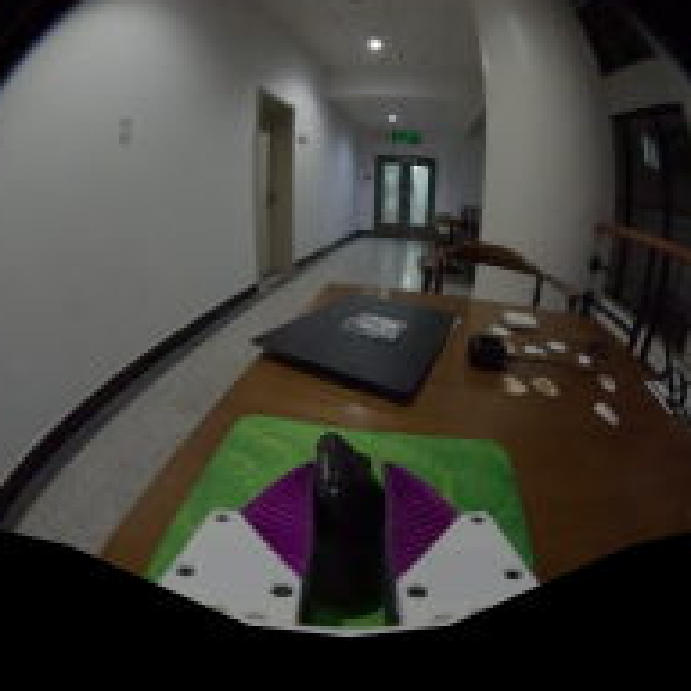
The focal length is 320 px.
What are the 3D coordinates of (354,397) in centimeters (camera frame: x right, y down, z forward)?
(1.0, 5.6, 33.8)

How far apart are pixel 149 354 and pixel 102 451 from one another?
76.2cm

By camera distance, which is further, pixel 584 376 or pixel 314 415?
pixel 584 376

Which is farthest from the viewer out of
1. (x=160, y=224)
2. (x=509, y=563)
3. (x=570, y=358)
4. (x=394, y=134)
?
(x=394, y=134)

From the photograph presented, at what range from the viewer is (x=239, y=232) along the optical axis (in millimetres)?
2447

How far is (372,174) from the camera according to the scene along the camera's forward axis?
232.93 inches

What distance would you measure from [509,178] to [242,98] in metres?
2.128

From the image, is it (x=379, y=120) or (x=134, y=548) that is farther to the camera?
(x=379, y=120)

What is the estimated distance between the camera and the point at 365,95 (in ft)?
11.021

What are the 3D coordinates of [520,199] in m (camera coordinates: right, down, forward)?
(0.874, -0.740, 1.281)

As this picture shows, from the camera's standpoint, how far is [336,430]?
0.289 meters

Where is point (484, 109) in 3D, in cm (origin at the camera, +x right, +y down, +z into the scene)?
(200.9, -347.7, 326.2)

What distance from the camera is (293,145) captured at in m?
2.933

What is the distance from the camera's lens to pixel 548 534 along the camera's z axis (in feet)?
0.552

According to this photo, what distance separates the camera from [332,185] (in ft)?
15.134

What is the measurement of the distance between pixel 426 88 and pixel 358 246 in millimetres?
3175

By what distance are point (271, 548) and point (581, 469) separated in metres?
0.296

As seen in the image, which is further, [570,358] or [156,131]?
[156,131]

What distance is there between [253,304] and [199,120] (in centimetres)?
166.8

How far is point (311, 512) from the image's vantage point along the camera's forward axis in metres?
0.099

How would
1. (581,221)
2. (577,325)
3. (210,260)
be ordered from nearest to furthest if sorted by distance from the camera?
(577,325), (581,221), (210,260)

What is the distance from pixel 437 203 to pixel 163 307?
18.885 ft

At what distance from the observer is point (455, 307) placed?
61.9 centimetres
